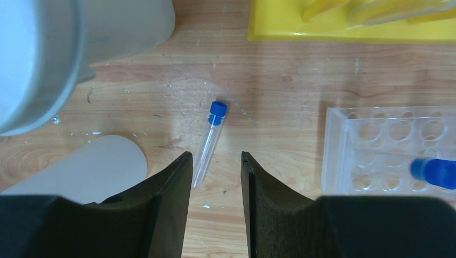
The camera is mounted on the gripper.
Query: What distance separates the blue-capped test tube at pixel 217,112 from the camera? Measure in cm.
Result: 18.3 cm.
